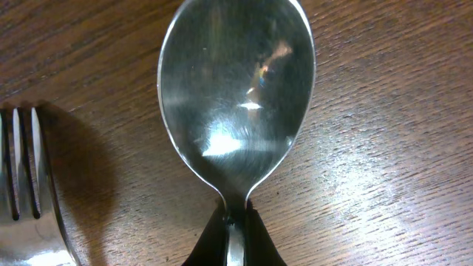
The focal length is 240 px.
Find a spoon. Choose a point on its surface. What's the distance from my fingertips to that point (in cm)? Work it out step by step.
Where the fingertips would meet: pixel (233, 220), depth ≈ 9.5 cm
Spoon: pixel (236, 96), depth ≈ 7.5 cm
Forward = object depth - fingertip depth = 7.5 - 9.5 = -2.0 cm
Right of the fingertips ≈ 0.1 cm
Down from the fingertips ≈ -4.6 cm
Straight-line distance = √(forward² + right² + down²) = √((-2.0)² + 0.1² + (-4.6)²) = 5.0 cm
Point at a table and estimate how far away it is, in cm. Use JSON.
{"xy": [384, 148], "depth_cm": 8.7}
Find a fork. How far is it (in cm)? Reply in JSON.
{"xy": [23, 185], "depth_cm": 8.3}
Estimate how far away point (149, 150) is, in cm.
8.4
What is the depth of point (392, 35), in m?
0.072
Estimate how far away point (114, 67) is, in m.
0.073
